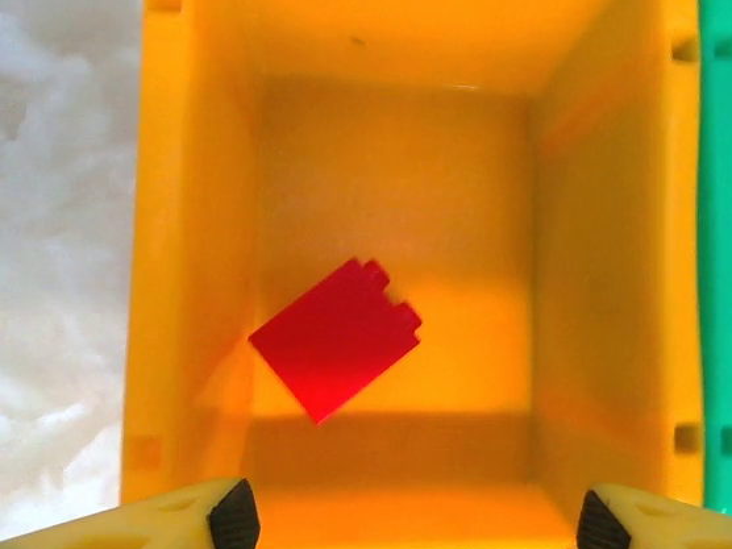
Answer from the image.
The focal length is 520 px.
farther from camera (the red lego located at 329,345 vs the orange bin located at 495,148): the orange bin
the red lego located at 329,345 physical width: 3.7 centimeters
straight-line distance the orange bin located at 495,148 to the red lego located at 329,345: 9.7 centimeters
